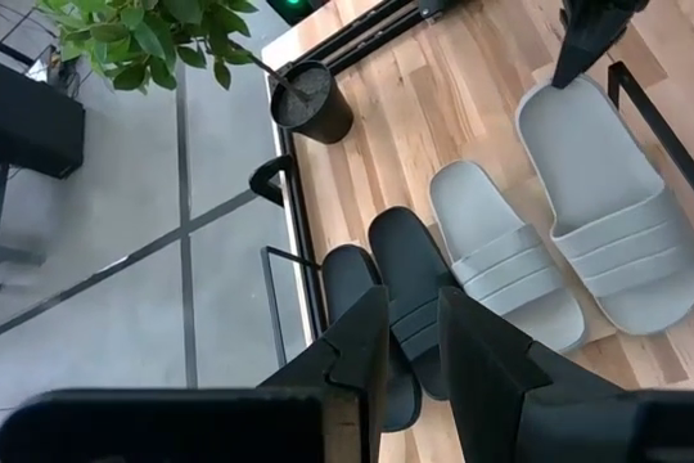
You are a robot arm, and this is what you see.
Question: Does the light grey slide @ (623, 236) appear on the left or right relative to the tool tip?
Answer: right

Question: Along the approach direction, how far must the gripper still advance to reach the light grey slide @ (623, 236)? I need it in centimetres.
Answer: 24.0

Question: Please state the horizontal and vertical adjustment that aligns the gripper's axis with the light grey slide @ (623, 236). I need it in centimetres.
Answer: right: 19.8, down: 6.7

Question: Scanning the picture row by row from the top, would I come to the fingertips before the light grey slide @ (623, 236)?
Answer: no

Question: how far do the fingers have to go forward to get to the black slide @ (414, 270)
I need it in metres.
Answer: 0.372

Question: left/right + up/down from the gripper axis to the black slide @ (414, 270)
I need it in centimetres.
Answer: right: 2.8, down: 16.1

